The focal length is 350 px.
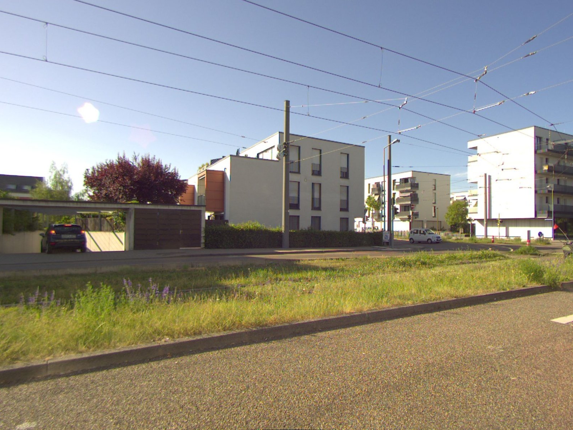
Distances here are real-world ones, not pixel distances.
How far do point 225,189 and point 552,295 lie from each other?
2288 centimetres

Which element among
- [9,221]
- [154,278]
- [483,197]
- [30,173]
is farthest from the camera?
[30,173]

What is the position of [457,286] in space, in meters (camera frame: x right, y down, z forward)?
(3.48, 1.40, 7.10)

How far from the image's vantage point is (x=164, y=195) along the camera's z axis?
27.0 metres

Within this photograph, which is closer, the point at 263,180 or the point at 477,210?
the point at 263,180

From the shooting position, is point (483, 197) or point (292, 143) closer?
point (292, 143)

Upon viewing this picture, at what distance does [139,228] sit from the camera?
20.5 meters

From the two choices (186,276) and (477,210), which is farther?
(477,210)

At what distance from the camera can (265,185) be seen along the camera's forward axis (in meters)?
28.5

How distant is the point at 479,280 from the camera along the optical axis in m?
7.90

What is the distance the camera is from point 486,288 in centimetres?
705

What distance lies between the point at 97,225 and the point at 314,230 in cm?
1678

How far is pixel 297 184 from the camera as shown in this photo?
30104 mm

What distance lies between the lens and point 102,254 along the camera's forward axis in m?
16.9

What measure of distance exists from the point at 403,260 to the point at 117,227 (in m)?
21.2

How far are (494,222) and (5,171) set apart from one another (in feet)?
276

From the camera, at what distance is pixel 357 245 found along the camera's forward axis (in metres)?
26.5

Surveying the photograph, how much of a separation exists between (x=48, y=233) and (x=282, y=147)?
1445cm

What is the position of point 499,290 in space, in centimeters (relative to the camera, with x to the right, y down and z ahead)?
(436, 149, 712)

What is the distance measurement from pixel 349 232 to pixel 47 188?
46.7 m

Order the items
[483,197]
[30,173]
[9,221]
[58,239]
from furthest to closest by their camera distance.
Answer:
1. [30,173]
2. [483,197]
3. [9,221]
4. [58,239]

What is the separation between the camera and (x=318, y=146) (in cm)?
3135

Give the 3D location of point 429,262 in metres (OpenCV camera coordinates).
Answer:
(5.44, 1.72, 13.27)
